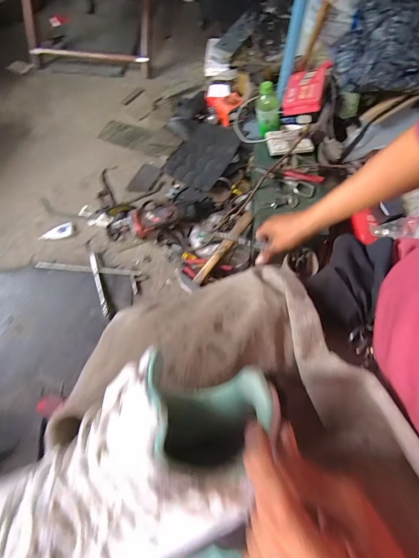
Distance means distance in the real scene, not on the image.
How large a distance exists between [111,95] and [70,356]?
0.889 metres

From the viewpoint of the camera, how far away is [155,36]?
44.53 inches

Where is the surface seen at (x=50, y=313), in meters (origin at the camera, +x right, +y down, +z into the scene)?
(-0.376, 0.073, 0.726)

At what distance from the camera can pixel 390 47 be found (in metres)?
0.575

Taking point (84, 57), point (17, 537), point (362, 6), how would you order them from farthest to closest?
point (84, 57), point (362, 6), point (17, 537)

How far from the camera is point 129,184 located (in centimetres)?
89.4

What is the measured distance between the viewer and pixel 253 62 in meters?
0.930

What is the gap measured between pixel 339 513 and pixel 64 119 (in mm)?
1177

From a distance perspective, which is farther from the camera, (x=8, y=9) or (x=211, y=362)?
(x=8, y=9)

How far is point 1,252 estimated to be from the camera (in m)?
0.776

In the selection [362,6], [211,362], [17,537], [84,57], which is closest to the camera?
[17,537]

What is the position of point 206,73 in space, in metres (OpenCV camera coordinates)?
(-0.012, -0.788, 1.009)

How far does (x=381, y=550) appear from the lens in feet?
0.654

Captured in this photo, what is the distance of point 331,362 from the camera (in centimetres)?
28.2

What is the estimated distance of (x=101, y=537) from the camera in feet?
0.654

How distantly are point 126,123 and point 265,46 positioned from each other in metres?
0.554

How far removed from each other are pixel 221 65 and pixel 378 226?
2.613 feet

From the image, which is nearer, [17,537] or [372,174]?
[17,537]

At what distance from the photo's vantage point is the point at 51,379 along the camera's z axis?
67.4cm

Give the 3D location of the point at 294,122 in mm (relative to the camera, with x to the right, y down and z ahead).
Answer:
(243, -451, 767)

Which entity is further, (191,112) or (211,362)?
(191,112)

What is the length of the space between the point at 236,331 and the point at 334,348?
112 mm

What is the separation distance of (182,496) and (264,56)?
117.6cm
